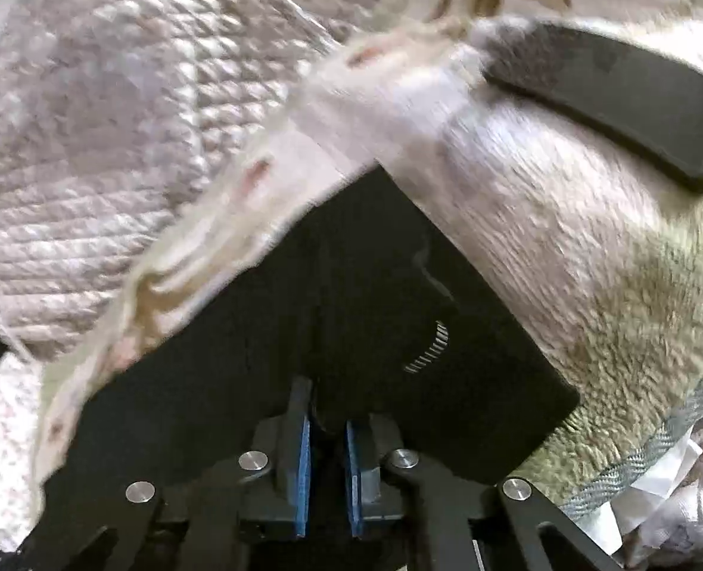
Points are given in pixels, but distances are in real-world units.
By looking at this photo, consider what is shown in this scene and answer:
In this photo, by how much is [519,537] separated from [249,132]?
51.2 cm

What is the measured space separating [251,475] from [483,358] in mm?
90

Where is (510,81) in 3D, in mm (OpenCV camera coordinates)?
(95, -118, 175)

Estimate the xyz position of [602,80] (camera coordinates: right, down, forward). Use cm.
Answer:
(13.1, -10.5, 13.3)

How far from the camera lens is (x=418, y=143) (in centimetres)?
21.3

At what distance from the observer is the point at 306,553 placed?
0.381 feet

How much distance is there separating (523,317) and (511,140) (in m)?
0.091

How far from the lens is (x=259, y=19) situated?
0.376 meters

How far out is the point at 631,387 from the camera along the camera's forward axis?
0.093m

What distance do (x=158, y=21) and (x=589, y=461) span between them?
53.5 cm

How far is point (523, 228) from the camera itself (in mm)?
141

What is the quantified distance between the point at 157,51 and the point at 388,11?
11.23 inches

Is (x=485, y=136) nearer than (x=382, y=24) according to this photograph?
Yes

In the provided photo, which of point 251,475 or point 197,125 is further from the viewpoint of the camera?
point 197,125

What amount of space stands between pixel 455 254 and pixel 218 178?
0.381 meters

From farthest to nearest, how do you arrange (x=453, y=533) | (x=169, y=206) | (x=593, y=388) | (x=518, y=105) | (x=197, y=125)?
(x=169, y=206) → (x=197, y=125) → (x=518, y=105) → (x=593, y=388) → (x=453, y=533)

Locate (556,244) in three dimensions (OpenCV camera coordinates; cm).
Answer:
(8.1, -1.6, 12.8)

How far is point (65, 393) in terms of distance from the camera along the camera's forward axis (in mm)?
447

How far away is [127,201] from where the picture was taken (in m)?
0.460

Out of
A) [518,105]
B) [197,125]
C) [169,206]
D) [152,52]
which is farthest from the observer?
[169,206]

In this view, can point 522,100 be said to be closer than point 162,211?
Yes

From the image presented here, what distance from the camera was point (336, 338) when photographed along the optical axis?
15.6 centimetres

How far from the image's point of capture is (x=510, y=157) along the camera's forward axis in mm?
158
